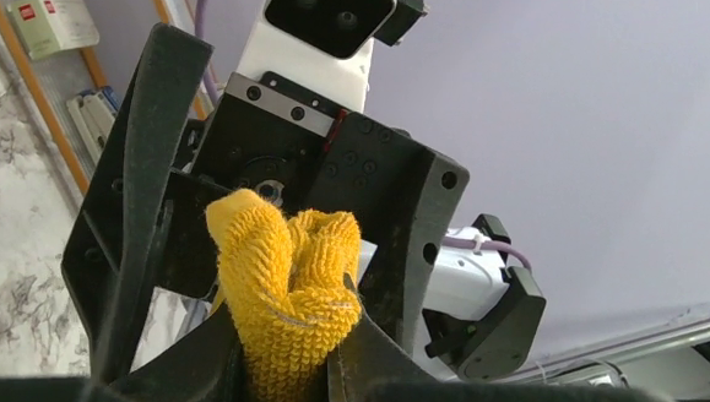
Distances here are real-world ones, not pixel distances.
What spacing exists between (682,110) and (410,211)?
77.4 centimetres

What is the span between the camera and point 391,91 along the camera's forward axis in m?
0.767

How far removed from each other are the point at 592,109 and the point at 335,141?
69.7 cm

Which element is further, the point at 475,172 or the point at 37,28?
the point at 475,172

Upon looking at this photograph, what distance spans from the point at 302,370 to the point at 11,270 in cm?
43.4

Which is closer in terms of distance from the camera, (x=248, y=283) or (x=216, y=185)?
(x=248, y=283)

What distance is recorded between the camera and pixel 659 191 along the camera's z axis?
870 mm

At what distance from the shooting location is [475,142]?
808 mm

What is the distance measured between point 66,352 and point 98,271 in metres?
0.326

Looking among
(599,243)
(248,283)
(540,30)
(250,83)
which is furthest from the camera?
(599,243)

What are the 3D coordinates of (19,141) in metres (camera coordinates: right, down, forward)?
(-0.315, -0.056, 0.477)

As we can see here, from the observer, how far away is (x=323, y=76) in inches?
9.01

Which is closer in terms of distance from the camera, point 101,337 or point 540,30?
point 101,337

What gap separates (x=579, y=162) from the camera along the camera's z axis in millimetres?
839

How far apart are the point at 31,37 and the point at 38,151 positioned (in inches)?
4.42

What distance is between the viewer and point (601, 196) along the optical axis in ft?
2.829

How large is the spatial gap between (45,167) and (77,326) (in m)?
0.162

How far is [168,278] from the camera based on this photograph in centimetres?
21.6

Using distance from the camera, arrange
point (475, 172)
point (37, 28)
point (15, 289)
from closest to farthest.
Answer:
point (15, 289), point (37, 28), point (475, 172)

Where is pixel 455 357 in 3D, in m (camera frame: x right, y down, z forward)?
(0.084, 0.132, 0.450)

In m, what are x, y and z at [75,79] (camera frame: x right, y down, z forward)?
(-0.329, -0.143, 0.605)

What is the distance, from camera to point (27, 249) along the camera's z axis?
441 millimetres

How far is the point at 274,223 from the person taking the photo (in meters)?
0.110
